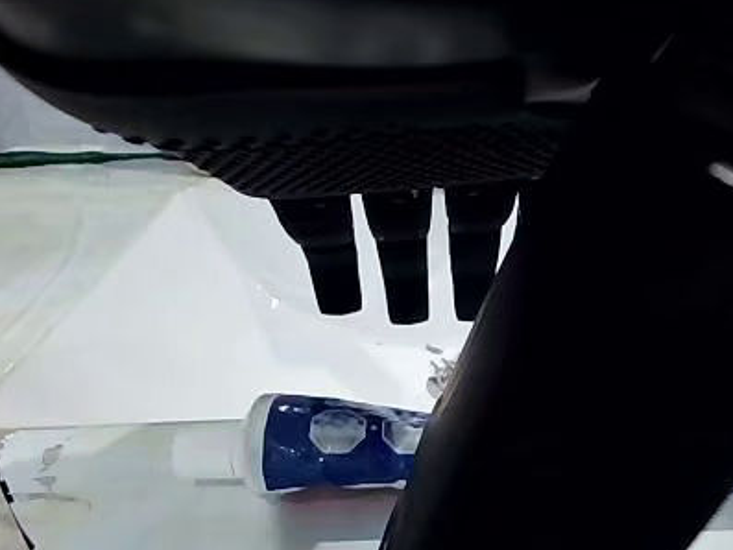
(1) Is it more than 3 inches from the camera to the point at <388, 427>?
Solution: Yes
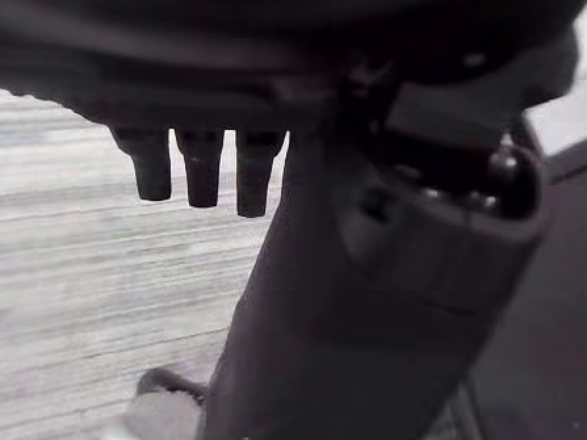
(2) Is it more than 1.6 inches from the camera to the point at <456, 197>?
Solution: Yes
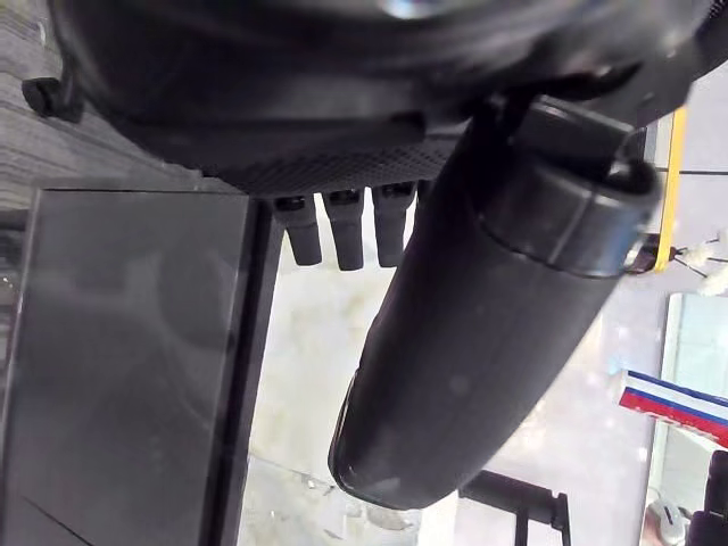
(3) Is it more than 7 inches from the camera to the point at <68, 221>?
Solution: Yes
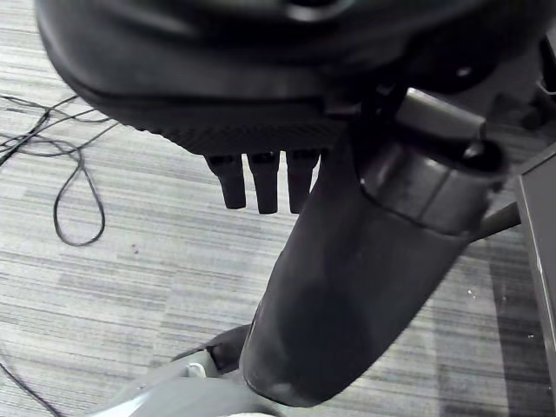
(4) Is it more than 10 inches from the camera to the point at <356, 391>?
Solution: Yes
